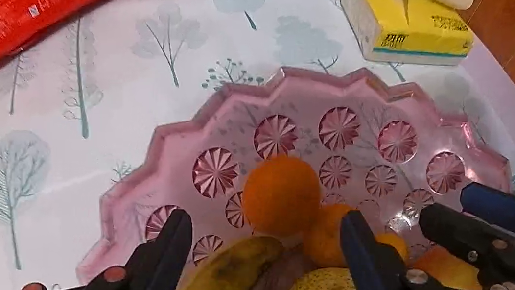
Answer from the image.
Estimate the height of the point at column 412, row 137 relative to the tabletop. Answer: 1.9 in
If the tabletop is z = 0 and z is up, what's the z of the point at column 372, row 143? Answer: 1.5 in
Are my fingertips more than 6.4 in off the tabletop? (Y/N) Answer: N
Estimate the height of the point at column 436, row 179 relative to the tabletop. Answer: 1.5 in
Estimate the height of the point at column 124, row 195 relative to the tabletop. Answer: 2.7 in
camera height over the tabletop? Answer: 8.0 in
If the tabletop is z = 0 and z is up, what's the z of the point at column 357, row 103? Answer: 2.2 in
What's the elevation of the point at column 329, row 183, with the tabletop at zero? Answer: 0.7 in
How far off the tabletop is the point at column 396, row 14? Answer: 2.0 in
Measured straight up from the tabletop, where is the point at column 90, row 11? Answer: 0.0 in
